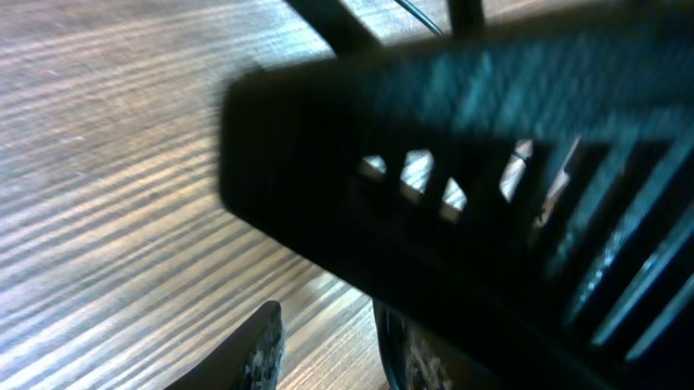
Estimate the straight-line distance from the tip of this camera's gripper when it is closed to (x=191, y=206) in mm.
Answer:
90

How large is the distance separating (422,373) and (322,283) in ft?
0.425

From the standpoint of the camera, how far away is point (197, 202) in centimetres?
15.1

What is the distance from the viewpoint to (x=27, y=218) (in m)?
0.116

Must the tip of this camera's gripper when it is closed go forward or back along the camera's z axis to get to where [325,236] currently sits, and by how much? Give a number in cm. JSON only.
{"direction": "back", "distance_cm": 5.5}

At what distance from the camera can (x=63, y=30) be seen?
0.114m

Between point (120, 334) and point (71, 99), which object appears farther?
point (120, 334)

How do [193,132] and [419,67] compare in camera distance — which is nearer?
[419,67]

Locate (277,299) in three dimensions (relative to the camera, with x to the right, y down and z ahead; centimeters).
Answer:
(-3.7, 5.5, 18.5)

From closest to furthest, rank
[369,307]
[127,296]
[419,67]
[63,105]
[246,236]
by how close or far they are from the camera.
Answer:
1. [419,67]
2. [63,105]
3. [127,296]
4. [246,236]
5. [369,307]

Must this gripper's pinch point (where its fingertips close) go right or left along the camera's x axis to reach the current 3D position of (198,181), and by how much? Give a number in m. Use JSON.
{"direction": "left", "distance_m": 0.063}

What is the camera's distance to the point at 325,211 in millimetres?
39

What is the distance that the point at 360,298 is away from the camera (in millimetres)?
227

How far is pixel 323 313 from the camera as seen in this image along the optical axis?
0.208 meters

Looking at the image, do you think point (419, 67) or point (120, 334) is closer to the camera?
point (419, 67)

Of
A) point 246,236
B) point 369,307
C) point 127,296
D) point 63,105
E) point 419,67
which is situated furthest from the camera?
point 369,307

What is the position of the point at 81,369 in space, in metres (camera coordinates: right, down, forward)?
(-0.102, 0.067, 0.134)

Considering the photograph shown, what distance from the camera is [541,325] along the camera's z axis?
0.041 metres

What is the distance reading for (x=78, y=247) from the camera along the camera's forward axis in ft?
0.415

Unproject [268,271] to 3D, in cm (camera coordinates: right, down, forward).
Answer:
(-4.0, 3.8, 17.9)

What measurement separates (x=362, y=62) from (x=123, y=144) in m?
0.129

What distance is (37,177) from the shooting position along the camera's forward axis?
116 mm

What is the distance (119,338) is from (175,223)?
0.050 meters

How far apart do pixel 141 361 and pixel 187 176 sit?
0.081 metres

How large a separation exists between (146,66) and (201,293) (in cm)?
9.7

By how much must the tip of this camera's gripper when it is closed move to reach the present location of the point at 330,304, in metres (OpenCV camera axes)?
(-0.010, 0.031, 0.115)
